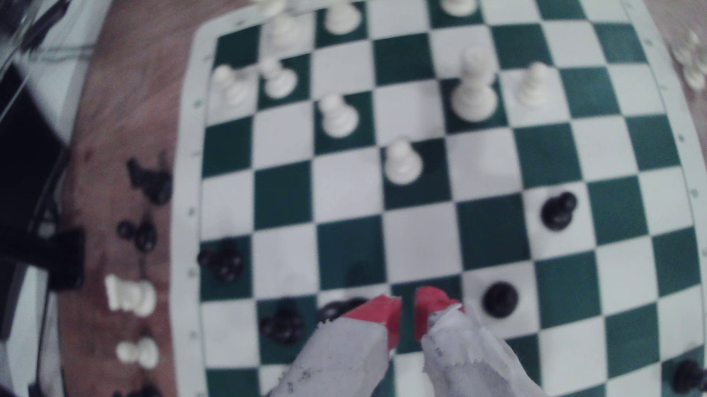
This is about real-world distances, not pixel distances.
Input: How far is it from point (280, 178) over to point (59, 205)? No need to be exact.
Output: ~0.21 m
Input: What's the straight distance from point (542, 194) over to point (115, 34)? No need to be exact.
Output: Best guess: 0.39 m.
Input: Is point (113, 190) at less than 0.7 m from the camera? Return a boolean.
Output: true
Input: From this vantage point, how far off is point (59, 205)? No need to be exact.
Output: Point (59, 205) sits about 0.29 m away.
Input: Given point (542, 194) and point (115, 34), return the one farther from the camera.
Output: Point (115, 34) is the farther one.
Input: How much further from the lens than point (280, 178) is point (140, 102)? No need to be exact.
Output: Looks like 0.04 m.
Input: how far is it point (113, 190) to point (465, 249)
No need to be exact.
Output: I'd say 0.24 m.
